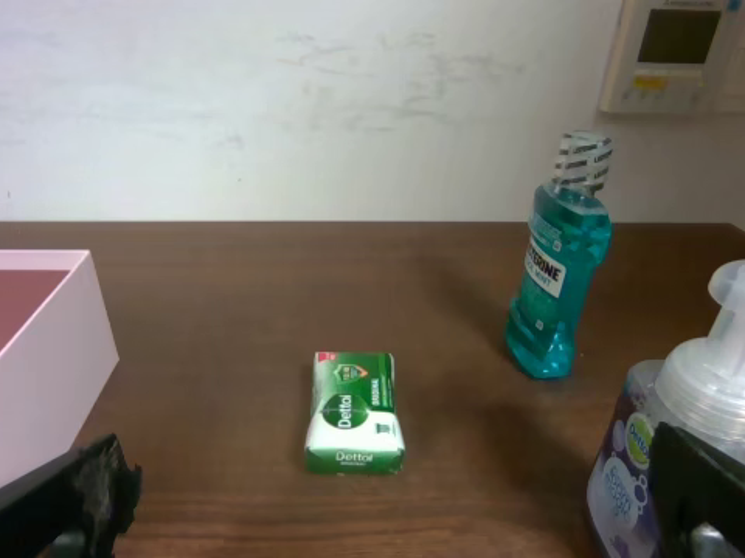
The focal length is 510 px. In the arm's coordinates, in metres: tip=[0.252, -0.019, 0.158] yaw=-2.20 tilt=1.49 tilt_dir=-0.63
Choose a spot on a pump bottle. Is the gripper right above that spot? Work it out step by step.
Pump bottle: pixel (711, 389)
Where the gripper would land: below the image
Error right in the image ≈ 0.133 m
Error up in the image ≈ 0.084 m
Image right, in the arm's axes = (cos(yaw), sin(yaw)) = (cos(-2.20), sin(-2.20)) = (-0.589, -0.808)
Image up, in the arm's axes = (-sin(yaw), cos(yaw)) = (0.808, -0.589)
Move = error right × image right + error up × image up = 0.133 × (-0.589, -0.808) + 0.084 × (0.808, -0.589) = (-0.010, -0.157) m
Target = tip + move = (0.252, -0.019) + (-0.010, -0.157) = (0.242, -0.176) m
Length of the move = √((-0.010)² + (-0.157)²) = 0.157 m
Lined up (within 0.02 m)? 0.157 ≥ 0.02, so no
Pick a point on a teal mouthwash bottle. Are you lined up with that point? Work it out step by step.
Teal mouthwash bottle: pixel (570, 222)
Where the gripper would land: below the image
Error right in the image ≈ 0.131 m
Error up in the image ≈ 0.240 m
Image right, in the arm's axes = (cos(yaw), sin(yaw)) = (cos(-2.20), sin(-2.20)) = (-0.589, -0.808)
Image up, in the arm's axes = (-sin(yaw), cos(yaw)) = (0.808, -0.589)
Move = error right × image right + error up × image up = 0.131 × (-0.589, -0.808) + 0.240 × (0.808, -0.589) = (0.117, -0.247) m
Target = tip + move = (0.252, -0.019) + (0.117, -0.247) = (0.369, -0.266) m
Length of the move = √(0.117² + (-0.247)²) = 0.273 m
Lined up (within 0.02 m)? 0.273 ≥ 0.02, so no
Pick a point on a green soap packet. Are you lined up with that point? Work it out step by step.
Green soap packet: pixel (353, 433)
Where the gripper would land: below the image
Error right in the image ≈ -0.005 m
Error up in the image ≈ 0.144 m
Image right, in the arm's axes = (cos(yaw), sin(yaw)) = (cos(-2.20), sin(-2.20)) = (-0.589, -0.808)
Image up, in the arm's axes = (-sin(yaw), cos(yaw)) = (0.808, -0.589)
Move = error right × image right + error up × image up = -0.005 × (-0.589, -0.808) + 0.144 × (0.808, -0.589) = (0.119, -0.081) m
Target = tip + move = (0.252, -0.019) + (0.119, -0.081) = (0.371, -0.100) m
Length of the move = √(0.119² + (-0.081)²) = 0.144 m
Lined up (within 0.02 m)? 0.144 ≥ 0.02, so no
